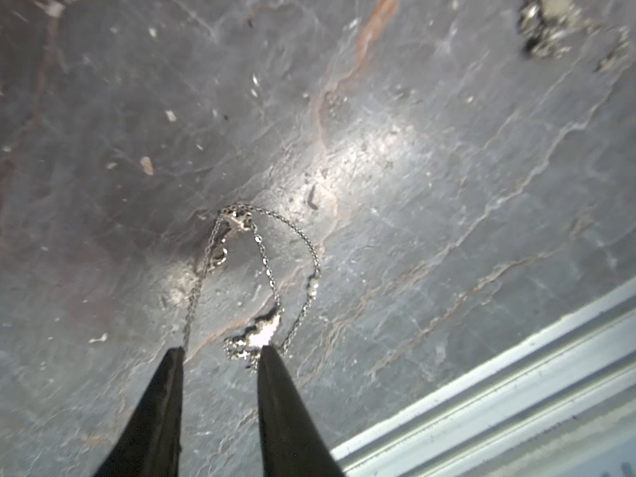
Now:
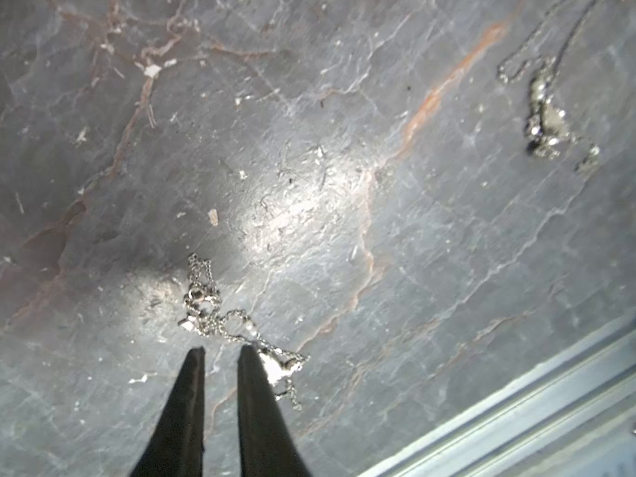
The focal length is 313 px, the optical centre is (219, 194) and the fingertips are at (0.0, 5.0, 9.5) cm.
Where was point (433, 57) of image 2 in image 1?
out of view
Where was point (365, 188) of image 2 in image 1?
[317, 118]
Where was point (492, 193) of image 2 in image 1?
[480, 110]
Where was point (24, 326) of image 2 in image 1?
out of view
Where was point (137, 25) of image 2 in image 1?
out of view
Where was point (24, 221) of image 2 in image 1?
out of view
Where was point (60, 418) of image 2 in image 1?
[30, 377]
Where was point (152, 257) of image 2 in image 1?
[90, 212]
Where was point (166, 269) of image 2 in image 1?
[106, 225]
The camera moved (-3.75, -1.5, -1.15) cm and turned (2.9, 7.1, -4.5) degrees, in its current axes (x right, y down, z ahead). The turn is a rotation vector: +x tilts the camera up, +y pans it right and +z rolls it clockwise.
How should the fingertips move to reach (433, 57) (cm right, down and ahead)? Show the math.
Match in image 1: out of view, so can't triangulate
Depth ≈ 11.9 cm
Right of the camera ≈ 8.2 cm
Down from the camera ≈ -4.9 cm
From the fingertips = (right, down, depth) − fingertips = (8.2, -4.9, 11.9) − (0.0, 5.0, 9.5) = (8.2, -9.9, 2.4) cm
Between the fingers? no
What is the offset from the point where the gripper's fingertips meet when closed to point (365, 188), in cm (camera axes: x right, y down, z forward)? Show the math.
Match in image 1: (317, 118)
Lens distortion: small
Corrected for the turn = (317, 118) rotated by (-2.9, -7.1, 4.5) degrees = (280, 143)
Disparity in x = 280 − 365 = -85 px
Pixels from centre = 280 − 219 = 61 px
Depth = (focal length × move right − pixels from centre × move ahead) ÷ disparity = (313 × (-3.75) − 61 × (-1.15)) ÷ (-85) = (-1173.75 − (-70.15)) ÷ (-85) = -1103.6 ÷ (-85) = 13.0 cm
Right of the camera = (x − centre x) × depth ÷ focal length = (365 − 219) × 13.0 ÷ 313 = 6.1 cm
Down from the camera = (y − centre y) × depth ÷ focal length = (188 − 194) × 13.0 ÷ 313 = -0.2 cm
From the fingertips = (right, down, depth) − fingertips = (6.1, -0.2, 13.0) − (0.0, 5.0, 9.5) = (6.1, -5.2, 3.5) cm
Between the fingers? no
